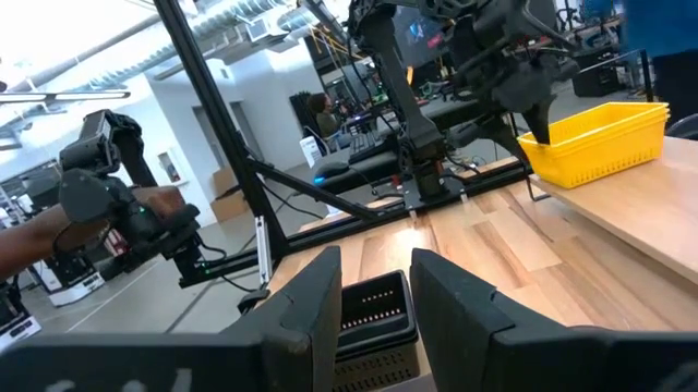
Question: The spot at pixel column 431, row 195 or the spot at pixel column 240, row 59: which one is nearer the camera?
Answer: spot at pixel column 431, row 195

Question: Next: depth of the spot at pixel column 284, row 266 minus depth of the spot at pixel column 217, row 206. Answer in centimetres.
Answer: -446

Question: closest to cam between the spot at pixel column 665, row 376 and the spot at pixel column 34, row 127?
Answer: spot at pixel column 665, row 376

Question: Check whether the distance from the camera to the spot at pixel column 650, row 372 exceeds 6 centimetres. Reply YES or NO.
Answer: NO

